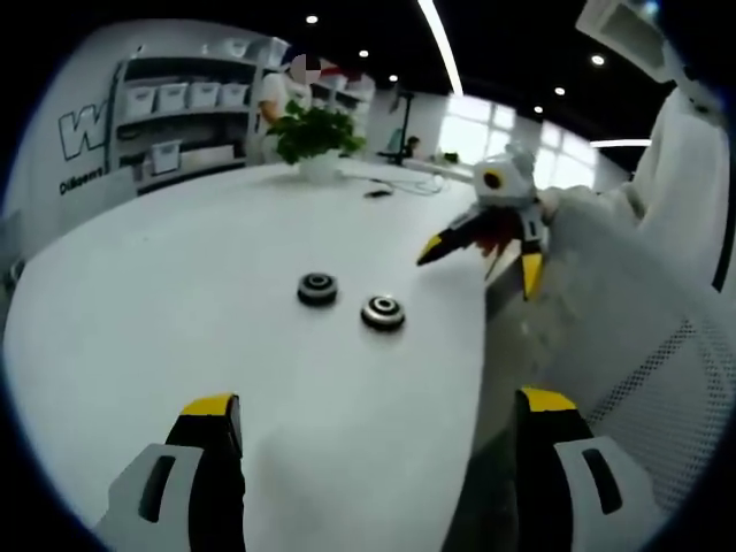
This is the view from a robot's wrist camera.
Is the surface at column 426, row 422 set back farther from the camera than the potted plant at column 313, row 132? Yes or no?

no

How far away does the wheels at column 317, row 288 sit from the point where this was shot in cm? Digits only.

24.5

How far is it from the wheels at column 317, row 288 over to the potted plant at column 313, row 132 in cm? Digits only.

68.6

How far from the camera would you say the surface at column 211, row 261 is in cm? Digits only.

28.8

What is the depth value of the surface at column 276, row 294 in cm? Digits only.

25.4

